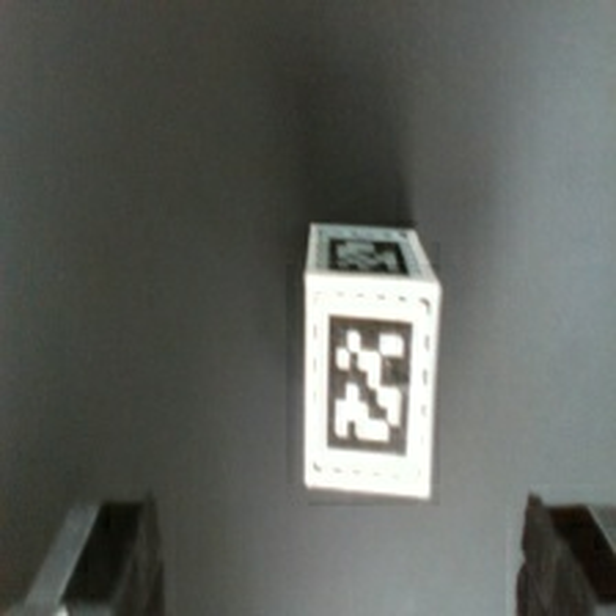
Q1. how wide the tagged block is? Use centimetres. Number only.
A1. 3.0

